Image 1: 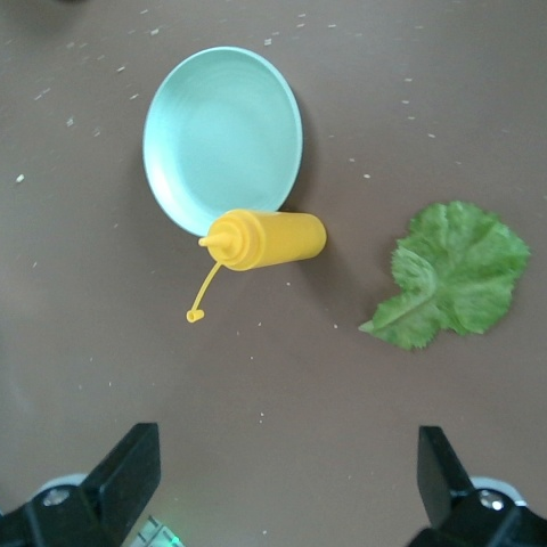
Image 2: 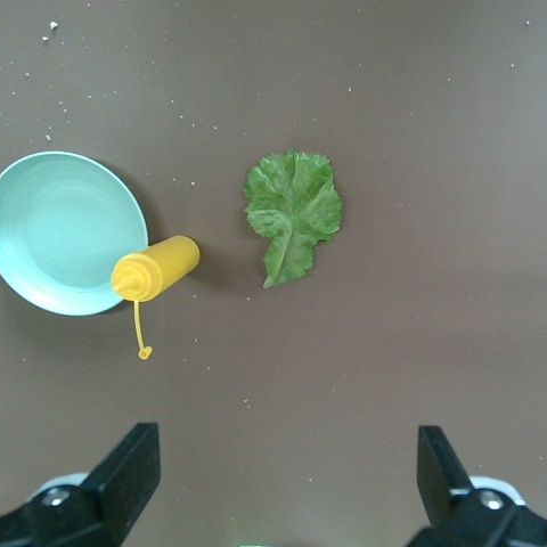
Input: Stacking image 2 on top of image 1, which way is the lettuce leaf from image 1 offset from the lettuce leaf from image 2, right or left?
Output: right
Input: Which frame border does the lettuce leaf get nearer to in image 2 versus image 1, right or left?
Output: left
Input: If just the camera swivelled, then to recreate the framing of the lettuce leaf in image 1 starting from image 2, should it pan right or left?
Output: left
